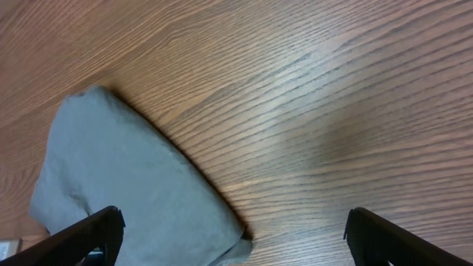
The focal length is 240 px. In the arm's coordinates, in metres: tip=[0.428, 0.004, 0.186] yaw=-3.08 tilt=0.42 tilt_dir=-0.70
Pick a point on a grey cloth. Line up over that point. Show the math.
Grey cloth: at (114, 165)
Where the gripper would land: (286, 139)
Offset right in the image ≈ -0.241 m
Offset up in the image ≈ -0.050 m
Image right, in the arm's axes = (cos(yaw), sin(yaw)) = (cos(-3.08), sin(-3.08)) = (-0.998, -0.062)
Image up, in the arm's axes = (-sin(yaw), cos(yaw)) = (0.062, -0.998)
Move = offset right × image right + offset up × image up = -0.241 × (-0.998, -0.062) + (-0.050) × (0.062, -0.998) = (0.237, 0.065) m
Target = tip + move = (0.428, 0.004) + (0.237, 0.065) = (0.665, 0.069) m
Length of the move = √(0.237² + 0.065²) = 0.246 m
Lined up to begin with (within 0.02 m)? 0.246 ≥ 0.02, so no
